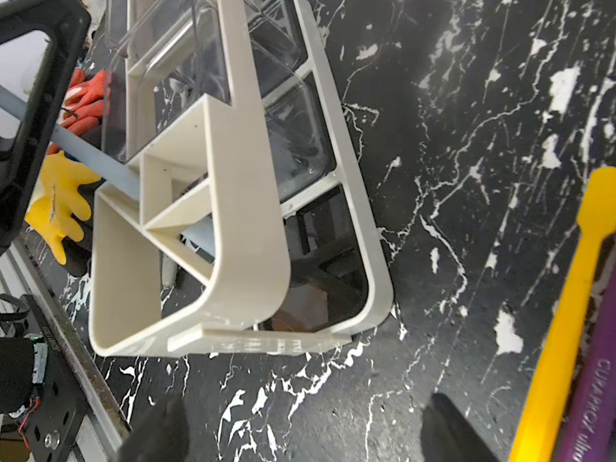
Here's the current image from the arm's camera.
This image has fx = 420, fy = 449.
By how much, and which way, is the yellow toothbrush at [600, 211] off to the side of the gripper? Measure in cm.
right 10.8 centimetres
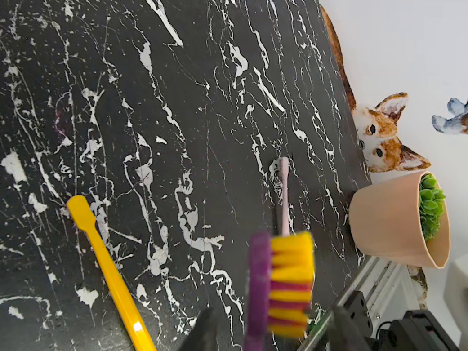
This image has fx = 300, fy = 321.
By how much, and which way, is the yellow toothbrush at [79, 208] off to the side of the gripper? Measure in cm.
left 14.8 centimetres
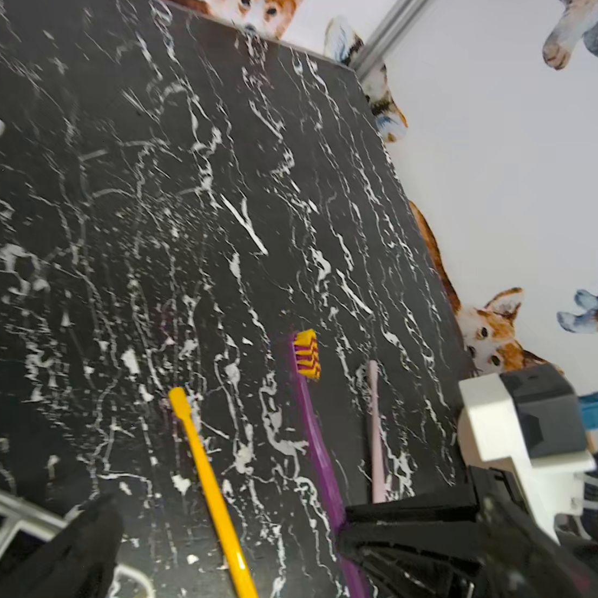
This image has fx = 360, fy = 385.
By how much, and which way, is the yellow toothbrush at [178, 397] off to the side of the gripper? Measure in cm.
left 10.3 centimetres
